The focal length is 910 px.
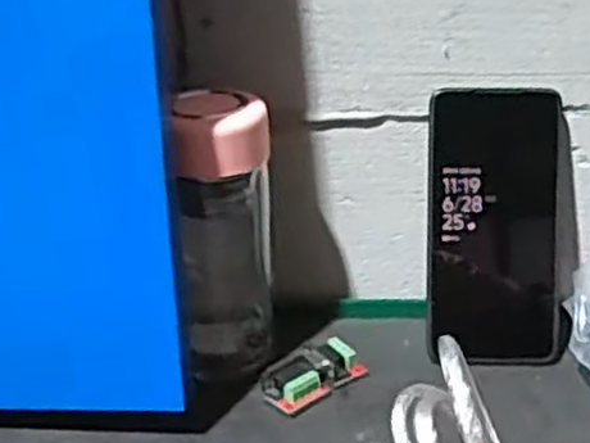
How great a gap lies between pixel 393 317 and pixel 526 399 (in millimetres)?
113

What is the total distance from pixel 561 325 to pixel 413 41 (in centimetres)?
18.8

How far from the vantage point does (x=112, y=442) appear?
498 millimetres

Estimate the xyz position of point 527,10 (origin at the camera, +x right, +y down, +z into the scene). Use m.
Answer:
(0.134, -0.121, 0.513)

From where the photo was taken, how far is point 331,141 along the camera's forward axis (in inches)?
21.87

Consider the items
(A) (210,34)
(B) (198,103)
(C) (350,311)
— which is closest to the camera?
(B) (198,103)

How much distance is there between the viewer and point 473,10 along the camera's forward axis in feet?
1.686

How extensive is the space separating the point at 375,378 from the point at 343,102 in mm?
163

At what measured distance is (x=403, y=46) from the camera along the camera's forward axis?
1.719 ft

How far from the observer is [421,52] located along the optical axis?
0.525 m

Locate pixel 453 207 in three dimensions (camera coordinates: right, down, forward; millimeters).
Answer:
(93, -8, 531)

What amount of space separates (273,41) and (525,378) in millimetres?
243

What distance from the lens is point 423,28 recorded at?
51.9 centimetres

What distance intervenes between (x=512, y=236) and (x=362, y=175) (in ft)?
0.897

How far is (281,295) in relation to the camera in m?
0.576

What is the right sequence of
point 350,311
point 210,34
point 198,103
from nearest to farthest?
point 198,103
point 210,34
point 350,311

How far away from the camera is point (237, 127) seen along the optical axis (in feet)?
1.527

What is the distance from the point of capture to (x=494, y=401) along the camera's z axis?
505 millimetres

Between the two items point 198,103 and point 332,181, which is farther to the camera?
point 332,181

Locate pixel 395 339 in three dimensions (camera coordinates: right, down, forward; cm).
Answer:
(6.3, 7.4, 56.9)

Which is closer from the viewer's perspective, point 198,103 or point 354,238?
point 198,103
